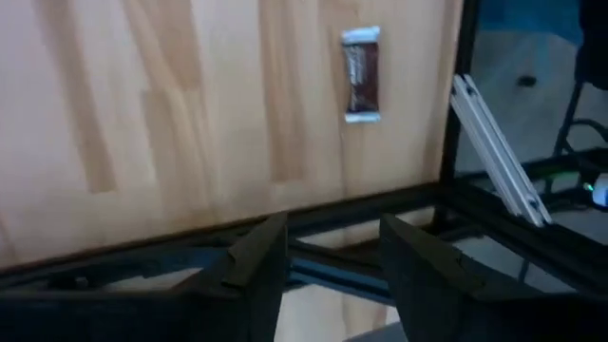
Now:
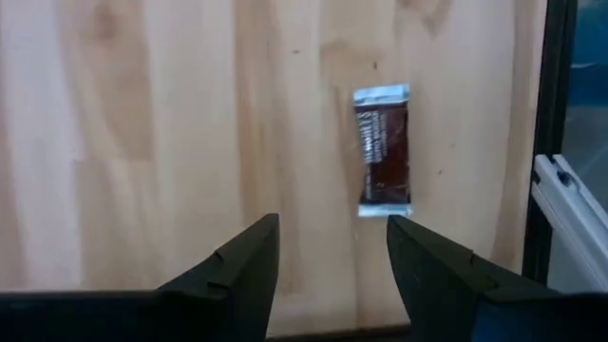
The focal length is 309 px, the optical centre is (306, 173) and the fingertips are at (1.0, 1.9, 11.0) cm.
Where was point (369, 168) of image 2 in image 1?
[354, 88]
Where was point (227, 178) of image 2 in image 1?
[256, 101]
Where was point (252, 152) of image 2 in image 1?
[273, 79]
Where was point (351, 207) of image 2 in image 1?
[340, 115]
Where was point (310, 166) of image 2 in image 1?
[312, 86]
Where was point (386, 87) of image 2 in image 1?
[363, 30]
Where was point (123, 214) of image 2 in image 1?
[182, 132]
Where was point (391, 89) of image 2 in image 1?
[367, 32]
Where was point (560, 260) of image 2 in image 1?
[465, 148]
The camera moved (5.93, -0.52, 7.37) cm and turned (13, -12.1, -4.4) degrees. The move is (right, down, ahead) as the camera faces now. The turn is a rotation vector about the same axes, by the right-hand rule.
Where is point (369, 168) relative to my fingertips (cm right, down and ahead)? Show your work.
In image 1: (354, 88)
Lens distortion: small
With the camera's turn undone = (354, 88) rotated by (-13, 12.1, 4.4) degrees = (425, 164)
Shift in x = 425 - 369 = 56 px
Pixels from centre = 425 - 306 = 119 px
Depth = (focal length * move right - pixels from centre * move ahead) / shift = (309 * 5.93 - 119 * 7.37) / 56 = (1832.37 - 877.03) / 56 = 955.34 / 56 = 17.1 cm
Right of the camera = (x - centre x) * depth / focal length = (369 - 306) * 17.1 / 309 = 3.5 cm
Down from the camera = (y - centre y) * depth / focal length = (168 - 173) * 17.1 / 309 = -0.3 cm
From the fingertips = (right, down, depth) - fingertips = (3.5, -0.3, 17.1) - (1.0, 1.9, 11.0) = (2.5, -2.2, 6.1) cm
Between the fingers? no
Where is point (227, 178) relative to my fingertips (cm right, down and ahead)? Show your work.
In image 1: (256, 101)
Lens distortion: small
With the camera's turn undone = (256, 101) rotated by (-13, 12.1, 4.4) degrees = (325, 172)
Shift in x = 325 - 227 = 98 px
Pixels from centre = 325 - 306 = 19 px
Depth = (focal length * move right - pixels from centre * move ahead) / shift = (309 * 5.93 - 19 * 7.37) / 98 = (1832.37 - 140.03) / 98 = 1692.34 / 98 = 17.3 cm
Right of the camera = (x - centre x) * depth / focal length = (227 - 306) * 17.3 / 309 = -4.4 cm
Down from the camera = (y - centre y) * depth / focal length = (178 - 173) * 17.3 / 309 = 0.3 cm
From the fingertips = (right, down, depth) - fingertips = (-4.4, 0.3, 17.3) - (1.0, 1.9, 11.0) = (-5.4, -1.6, 6.3) cm
Between the fingers? no
